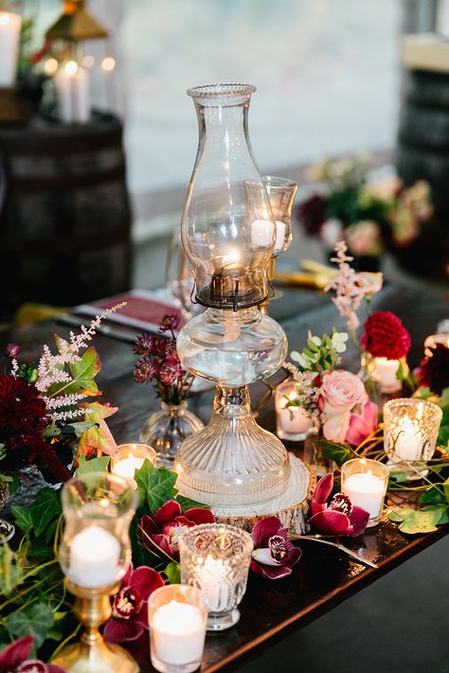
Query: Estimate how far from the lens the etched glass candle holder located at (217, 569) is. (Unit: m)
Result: 1.27 meters.
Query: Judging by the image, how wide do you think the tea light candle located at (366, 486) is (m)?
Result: 0.05 meters.
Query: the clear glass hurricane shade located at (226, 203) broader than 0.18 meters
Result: No.
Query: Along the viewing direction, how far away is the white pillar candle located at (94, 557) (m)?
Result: 1.18 meters.
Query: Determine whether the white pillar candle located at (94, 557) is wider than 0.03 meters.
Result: Yes.
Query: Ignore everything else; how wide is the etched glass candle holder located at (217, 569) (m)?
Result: 0.06 meters.
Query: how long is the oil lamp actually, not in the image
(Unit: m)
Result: 0.43 meters.
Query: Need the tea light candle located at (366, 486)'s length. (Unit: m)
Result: 0.07 meters.
